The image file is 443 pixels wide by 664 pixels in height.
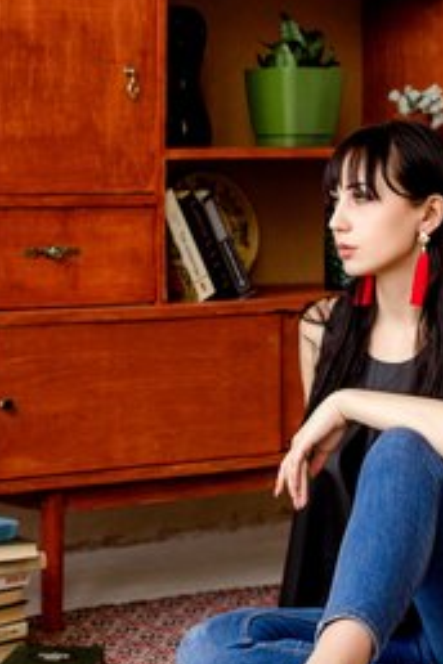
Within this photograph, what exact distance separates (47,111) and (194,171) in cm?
82

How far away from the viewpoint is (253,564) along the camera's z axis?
491 cm

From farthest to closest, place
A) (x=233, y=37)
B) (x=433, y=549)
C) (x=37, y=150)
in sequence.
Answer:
(x=233, y=37) > (x=37, y=150) > (x=433, y=549)

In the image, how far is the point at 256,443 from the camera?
4.44m

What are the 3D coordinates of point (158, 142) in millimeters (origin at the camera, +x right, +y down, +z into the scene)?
(-130, -388, 4311)

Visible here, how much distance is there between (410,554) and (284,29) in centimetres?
208

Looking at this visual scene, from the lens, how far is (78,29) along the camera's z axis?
13.7 ft

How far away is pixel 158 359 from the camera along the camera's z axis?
4271mm

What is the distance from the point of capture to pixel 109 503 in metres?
4.26

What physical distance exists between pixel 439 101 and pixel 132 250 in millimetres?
978

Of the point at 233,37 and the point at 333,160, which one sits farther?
the point at 233,37

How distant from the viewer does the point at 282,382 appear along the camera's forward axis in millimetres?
4477

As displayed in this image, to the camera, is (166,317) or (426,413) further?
(166,317)

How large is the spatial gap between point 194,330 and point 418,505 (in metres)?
1.43

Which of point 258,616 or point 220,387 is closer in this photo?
point 258,616

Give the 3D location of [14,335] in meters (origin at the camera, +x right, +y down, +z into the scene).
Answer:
(-0.40, 0.01, 4.06)

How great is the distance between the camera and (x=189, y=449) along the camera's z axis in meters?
4.33

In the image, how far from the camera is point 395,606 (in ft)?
9.42

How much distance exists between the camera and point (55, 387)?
162 inches

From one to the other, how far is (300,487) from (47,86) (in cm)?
124

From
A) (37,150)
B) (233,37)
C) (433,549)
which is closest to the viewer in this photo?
(433,549)

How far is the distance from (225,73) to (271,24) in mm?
197

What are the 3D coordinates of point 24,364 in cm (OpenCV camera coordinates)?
(-38, 6, 408)
